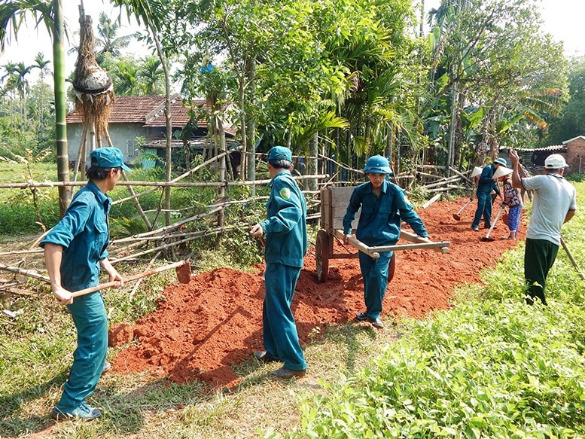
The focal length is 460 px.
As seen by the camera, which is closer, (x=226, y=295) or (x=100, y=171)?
(x=100, y=171)

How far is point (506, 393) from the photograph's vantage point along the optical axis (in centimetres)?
261

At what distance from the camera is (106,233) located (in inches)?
129

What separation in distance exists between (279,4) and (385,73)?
5.21 meters

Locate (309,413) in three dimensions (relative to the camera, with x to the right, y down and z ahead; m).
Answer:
(0.10, 1.12, 2.68)

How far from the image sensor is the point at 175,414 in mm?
3325

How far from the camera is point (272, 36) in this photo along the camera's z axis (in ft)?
20.3

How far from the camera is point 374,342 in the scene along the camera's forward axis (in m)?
4.55

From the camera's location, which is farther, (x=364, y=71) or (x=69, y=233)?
(x=364, y=71)

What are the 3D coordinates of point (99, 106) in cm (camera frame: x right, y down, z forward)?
(-238, -139, 571)

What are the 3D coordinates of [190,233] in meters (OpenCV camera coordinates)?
(-1.40, 0.18, 6.33)

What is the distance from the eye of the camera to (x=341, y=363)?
4142 millimetres

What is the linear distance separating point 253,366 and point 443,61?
54.3ft

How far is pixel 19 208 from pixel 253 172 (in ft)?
21.2

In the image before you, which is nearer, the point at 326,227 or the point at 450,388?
the point at 450,388

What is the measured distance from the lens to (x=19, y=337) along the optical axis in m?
4.22

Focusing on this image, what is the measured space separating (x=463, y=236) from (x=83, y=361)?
837cm

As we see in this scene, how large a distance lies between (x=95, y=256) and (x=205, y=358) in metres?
1.43

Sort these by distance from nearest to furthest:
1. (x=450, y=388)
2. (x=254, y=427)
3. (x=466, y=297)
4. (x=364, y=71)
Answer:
(x=450, y=388)
(x=254, y=427)
(x=466, y=297)
(x=364, y=71)

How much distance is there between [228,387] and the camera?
12.2ft

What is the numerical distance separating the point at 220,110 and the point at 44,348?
406 centimetres

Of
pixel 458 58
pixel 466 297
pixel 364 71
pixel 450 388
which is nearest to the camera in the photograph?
pixel 450 388

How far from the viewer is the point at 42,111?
56.0 m
